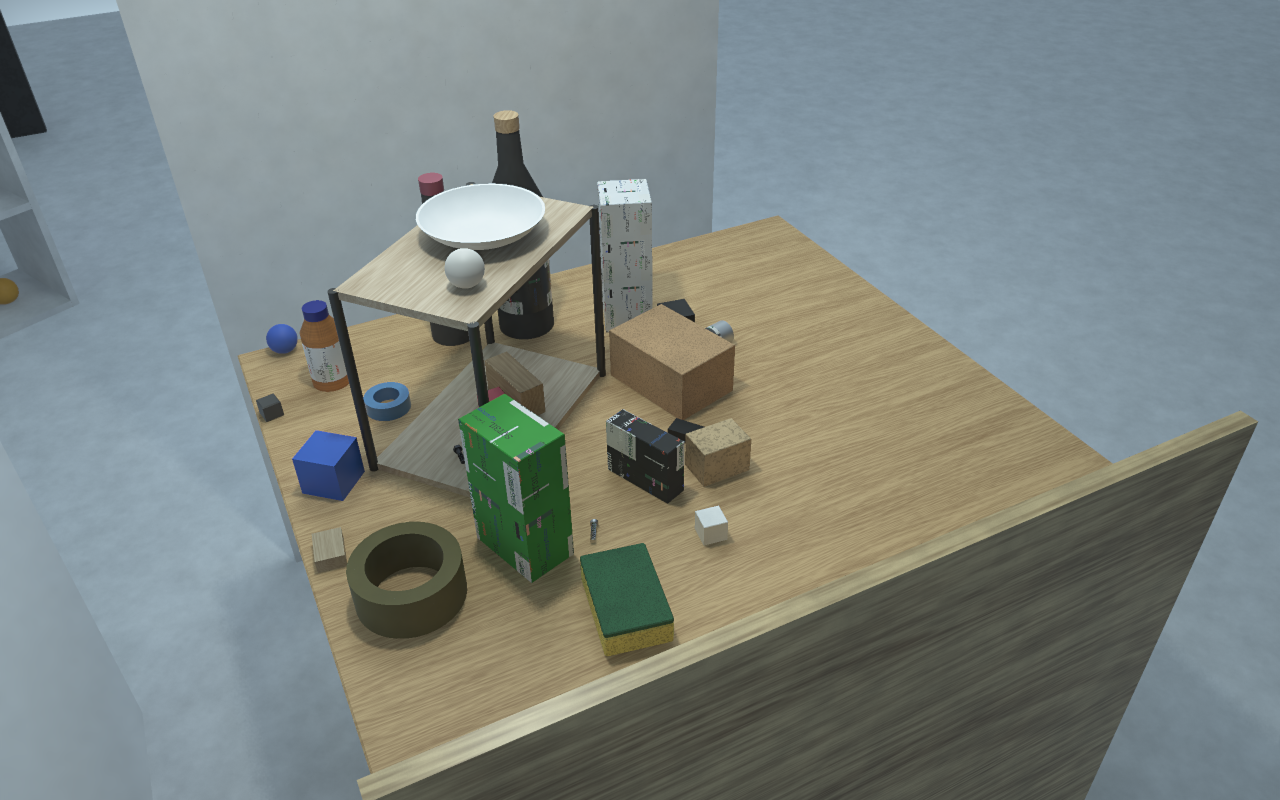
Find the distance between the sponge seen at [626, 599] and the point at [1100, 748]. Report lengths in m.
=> approx 0.74 m
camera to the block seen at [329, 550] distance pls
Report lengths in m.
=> About 1.03 m from the camera.
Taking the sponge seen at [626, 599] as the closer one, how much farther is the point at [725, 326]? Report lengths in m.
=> 0.37 m more distance.
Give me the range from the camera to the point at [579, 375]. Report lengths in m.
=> 1.28 m from the camera.
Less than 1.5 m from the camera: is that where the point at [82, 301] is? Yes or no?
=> no
